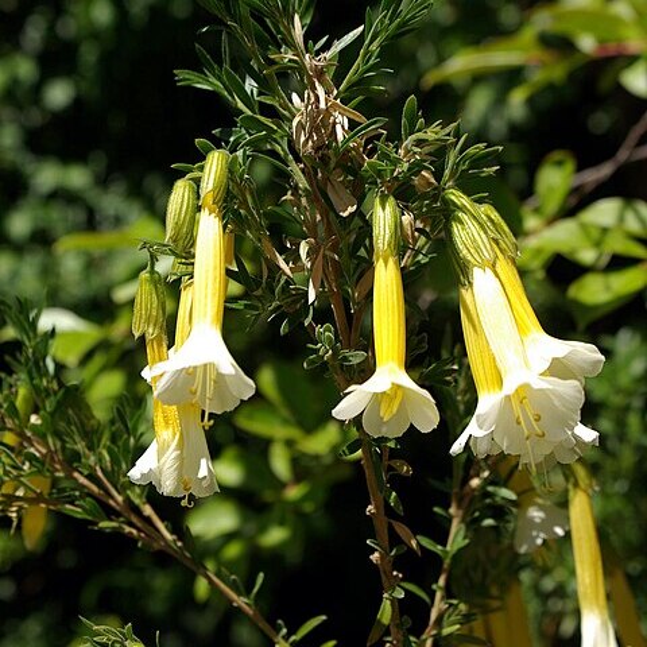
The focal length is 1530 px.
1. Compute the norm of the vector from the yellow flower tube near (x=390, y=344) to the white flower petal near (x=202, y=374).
59 mm
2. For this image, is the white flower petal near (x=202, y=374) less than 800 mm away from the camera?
Yes.
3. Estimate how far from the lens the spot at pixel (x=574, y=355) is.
Roughly 463 mm.
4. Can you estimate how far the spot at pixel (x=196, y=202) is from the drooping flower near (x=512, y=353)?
Just about 109 mm.
